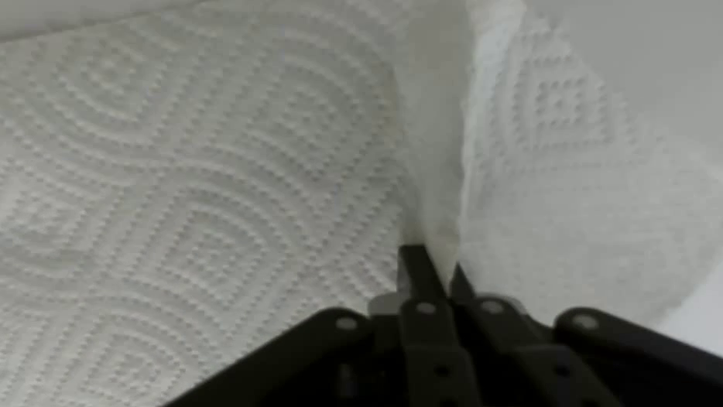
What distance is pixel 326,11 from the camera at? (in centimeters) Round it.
15 cm

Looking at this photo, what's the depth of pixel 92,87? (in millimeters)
148 mm

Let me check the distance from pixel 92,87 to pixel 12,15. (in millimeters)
28 mm

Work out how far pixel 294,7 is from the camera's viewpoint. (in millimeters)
145 mm

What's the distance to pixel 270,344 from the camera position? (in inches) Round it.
4 in

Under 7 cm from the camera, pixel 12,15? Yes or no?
no

